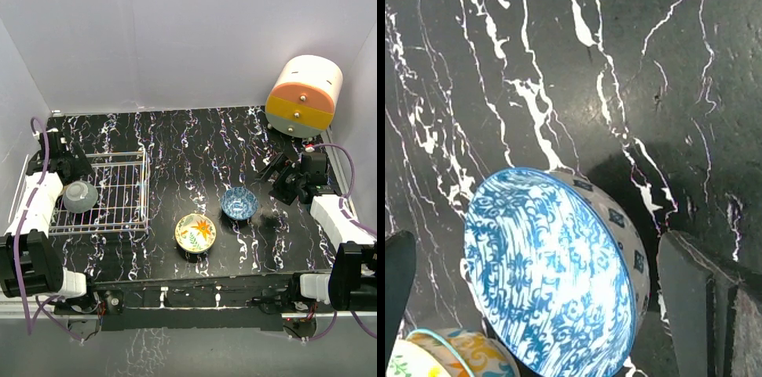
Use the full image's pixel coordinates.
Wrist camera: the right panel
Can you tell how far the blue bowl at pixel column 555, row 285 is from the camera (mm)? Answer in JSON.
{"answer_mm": 281}
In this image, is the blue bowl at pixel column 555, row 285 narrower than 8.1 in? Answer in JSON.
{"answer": true}
